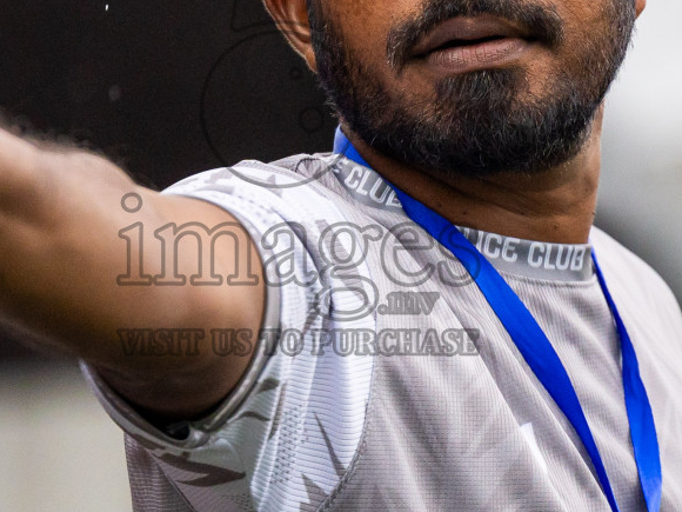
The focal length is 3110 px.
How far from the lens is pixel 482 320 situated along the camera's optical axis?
105 inches

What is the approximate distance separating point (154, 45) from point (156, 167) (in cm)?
26

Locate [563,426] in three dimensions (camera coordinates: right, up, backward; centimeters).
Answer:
(19, -15, -267)

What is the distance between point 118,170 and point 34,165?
0.80 feet

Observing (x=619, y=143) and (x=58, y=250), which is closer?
(x=58, y=250)

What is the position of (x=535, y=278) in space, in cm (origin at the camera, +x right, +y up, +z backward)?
(18, -2, -291)

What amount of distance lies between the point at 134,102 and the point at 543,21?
3411 millimetres

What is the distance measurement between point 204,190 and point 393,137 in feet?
1.29

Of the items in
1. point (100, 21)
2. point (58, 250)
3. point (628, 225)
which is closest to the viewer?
point (58, 250)

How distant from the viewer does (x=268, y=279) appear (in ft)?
7.45

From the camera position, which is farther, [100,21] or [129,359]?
[100,21]

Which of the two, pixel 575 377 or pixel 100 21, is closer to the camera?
pixel 575 377

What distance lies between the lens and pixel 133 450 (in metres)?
2.60

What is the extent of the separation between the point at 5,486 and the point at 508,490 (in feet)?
21.0

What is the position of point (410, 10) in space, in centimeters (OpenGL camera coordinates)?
(6, 22, -278)

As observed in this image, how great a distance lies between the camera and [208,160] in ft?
20.5

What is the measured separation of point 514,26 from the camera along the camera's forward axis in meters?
2.78

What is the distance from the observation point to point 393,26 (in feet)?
9.18

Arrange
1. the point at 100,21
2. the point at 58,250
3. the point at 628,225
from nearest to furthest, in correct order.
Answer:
the point at 58,250 < the point at 100,21 < the point at 628,225

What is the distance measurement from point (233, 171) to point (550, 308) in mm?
423

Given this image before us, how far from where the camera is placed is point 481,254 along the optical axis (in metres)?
2.80

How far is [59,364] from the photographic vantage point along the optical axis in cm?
794

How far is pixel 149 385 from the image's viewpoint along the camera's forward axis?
2109 mm
